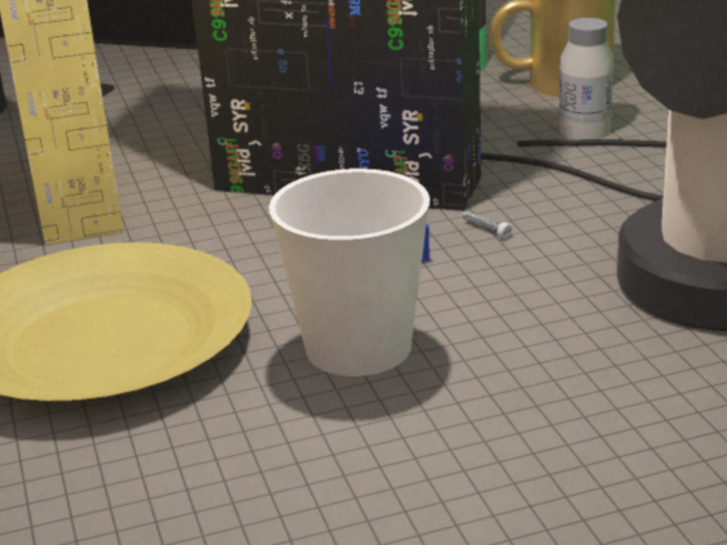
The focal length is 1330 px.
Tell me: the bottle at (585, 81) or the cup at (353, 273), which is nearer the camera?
cup
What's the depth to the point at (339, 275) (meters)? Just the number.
0.742
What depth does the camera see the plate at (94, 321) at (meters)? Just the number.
0.851
